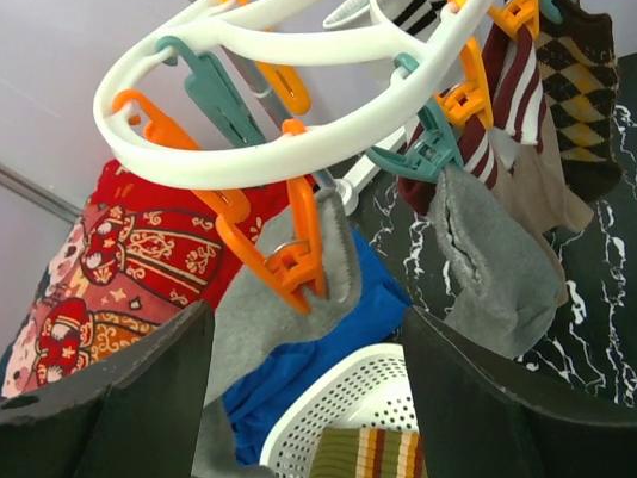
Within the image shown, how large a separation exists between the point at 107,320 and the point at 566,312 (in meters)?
0.582

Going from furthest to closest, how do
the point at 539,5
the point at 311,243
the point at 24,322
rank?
the point at 24,322 > the point at 539,5 > the point at 311,243

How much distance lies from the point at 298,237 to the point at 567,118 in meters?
0.289

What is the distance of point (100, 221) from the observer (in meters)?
0.705

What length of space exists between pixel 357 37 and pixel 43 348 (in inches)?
26.07

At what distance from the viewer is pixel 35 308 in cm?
69.1

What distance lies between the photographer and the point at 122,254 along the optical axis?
659 mm

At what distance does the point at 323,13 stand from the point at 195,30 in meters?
0.463

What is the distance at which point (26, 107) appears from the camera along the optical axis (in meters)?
0.761

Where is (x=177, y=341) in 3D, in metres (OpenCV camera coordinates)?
(-0.033, 0.024, 0.109)

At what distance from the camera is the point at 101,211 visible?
721mm

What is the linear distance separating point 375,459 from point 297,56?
48.7 centimetres

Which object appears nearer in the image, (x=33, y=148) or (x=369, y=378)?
(x=369, y=378)

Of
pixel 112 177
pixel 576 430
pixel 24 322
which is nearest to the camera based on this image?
pixel 576 430

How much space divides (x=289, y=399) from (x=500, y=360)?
1.804 ft

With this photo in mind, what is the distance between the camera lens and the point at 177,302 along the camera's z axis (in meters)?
0.659

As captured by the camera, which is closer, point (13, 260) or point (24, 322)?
point (24, 322)

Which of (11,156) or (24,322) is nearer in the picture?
(24,322)

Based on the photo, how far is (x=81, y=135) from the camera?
0.821 meters

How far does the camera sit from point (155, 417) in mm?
93

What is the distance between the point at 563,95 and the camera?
0.345 m

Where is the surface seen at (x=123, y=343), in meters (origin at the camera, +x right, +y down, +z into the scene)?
(-0.264, 0.142, 0.620)

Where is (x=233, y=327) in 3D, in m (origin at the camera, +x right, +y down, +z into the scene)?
(-0.035, 0.036, 0.189)
